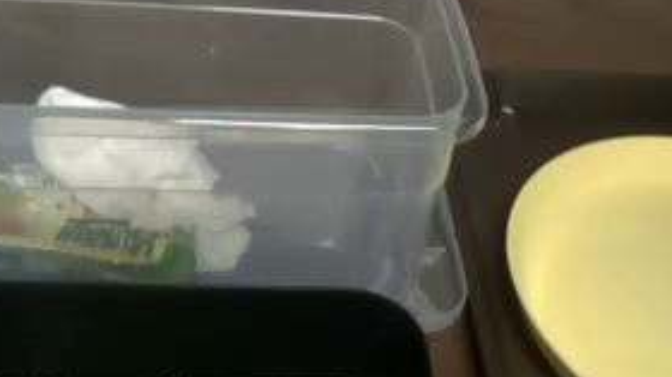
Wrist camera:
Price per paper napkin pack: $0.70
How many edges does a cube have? A cube has 12 edges.
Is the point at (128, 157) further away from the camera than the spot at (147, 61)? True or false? False
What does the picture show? A clear plastic container holding crumpled white material and a colourful wrapper sits on a dark brown surface, with a pale yellow dish to the right and a black object in the foreground.
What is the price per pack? The price is $0.70 per pack.
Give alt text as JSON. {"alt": "Clear plastic bin with crumpled white material and a wrapper inside, next to a pale yellow dish on a dark surface"}
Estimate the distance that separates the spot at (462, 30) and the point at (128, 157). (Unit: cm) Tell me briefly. My estimate is 12.5 cm.
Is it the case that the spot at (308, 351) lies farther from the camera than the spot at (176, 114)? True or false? True
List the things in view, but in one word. Containers
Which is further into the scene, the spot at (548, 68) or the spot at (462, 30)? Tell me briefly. It would be the spot at (548, 68).
